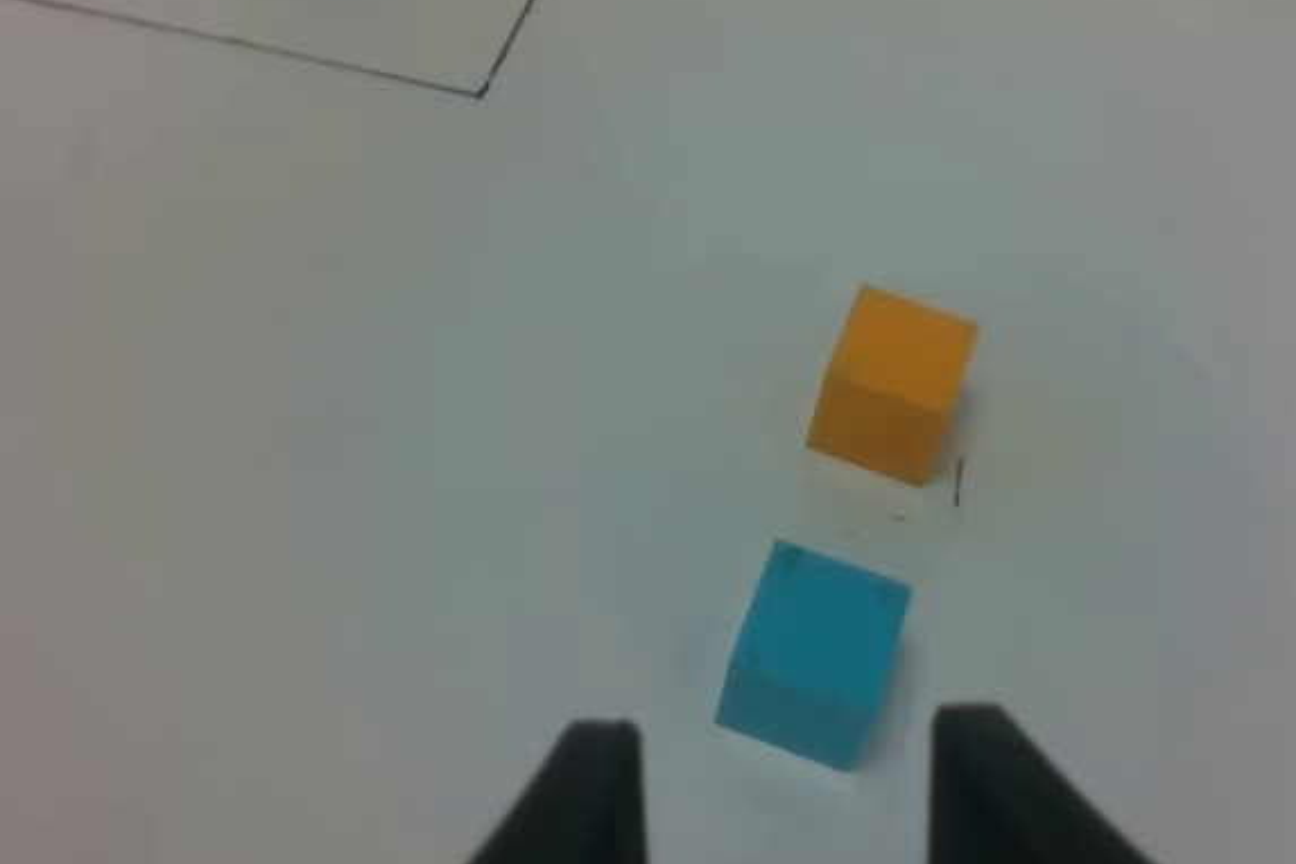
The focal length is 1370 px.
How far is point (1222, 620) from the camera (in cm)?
42.9
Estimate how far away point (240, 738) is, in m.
0.365
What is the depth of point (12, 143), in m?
0.485
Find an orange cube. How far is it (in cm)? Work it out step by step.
Position in the image: (894, 381)
Opposite edges: (866, 468), (918, 305)
Size in the image = sqrt((918 - 866)^2 + (468 - 305)^2) = 171 px
True size: about 5.5 cm
Depth = focal length * true size / size in the image = 1370 * 5.5 / 171 = 44.1 cm
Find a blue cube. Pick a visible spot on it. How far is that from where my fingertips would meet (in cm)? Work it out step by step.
Where the fingertips would meet: pixel (757, 779), depth: about 12.0 cm
Blue cube: pixel (815, 650), depth: about 36.1 cm
Forward = object depth - fingertip depth = 36.1 - 12.0 = 24.1 cm
Right of the fingertips: about 2.0 cm
Down from the fingertips: about 2.6 cm
Straight-line distance = sqrt(forward^2 + right^2 + down^2) = sqrt(24.1^2 + 2.0^2 + 2.6^2) = 24.3 cm
